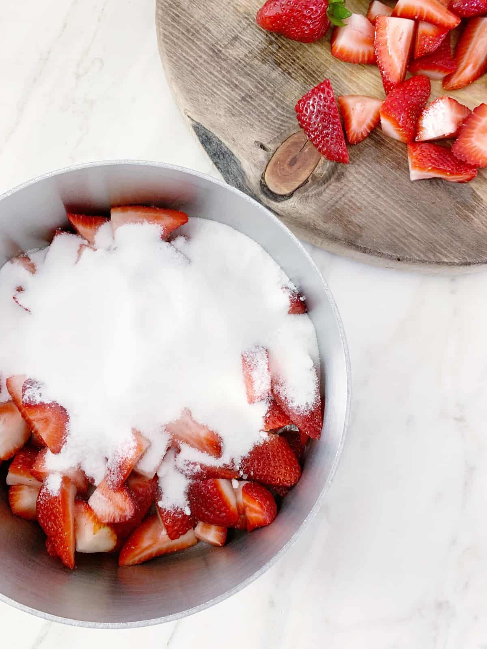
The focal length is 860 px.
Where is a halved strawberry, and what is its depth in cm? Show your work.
Pixel: (58, 516)
Endpoints: (52, 476), (68, 567)
Size in pixels = √((68 - 52)² + (567 - 476)²) = 92 px
Actual size ≈ 3.9 cm
Distance = focal length × actual size / size in pixels = 860 × 3.9 / 92 = 36.5 cm
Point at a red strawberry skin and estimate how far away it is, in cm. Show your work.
Pixel: (323, 122)
Endpoints: (311, 88), (336, 162)
Size in pixels = √((336 - 311)² + (162 - 88)²) = 78 px
Actual size ≈ 3.6 cm
Distance = focal length × actual size / size in pixels = 860 × 3.6 / 78 = 39.7 cm
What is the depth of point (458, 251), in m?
0.41
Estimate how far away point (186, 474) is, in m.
0.37
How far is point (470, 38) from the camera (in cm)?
41.8
